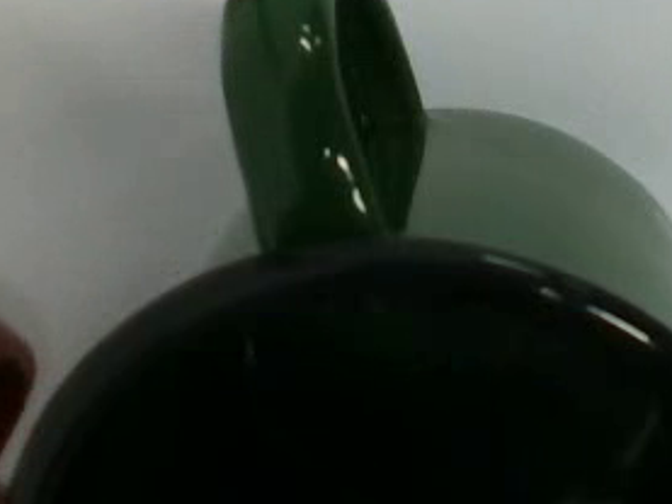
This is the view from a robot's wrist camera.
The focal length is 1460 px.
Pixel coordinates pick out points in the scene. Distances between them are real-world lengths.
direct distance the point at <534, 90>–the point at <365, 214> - 115 mm.
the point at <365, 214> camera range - 154 mm.
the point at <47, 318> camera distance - 273 mm.
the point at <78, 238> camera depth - 272 mm.
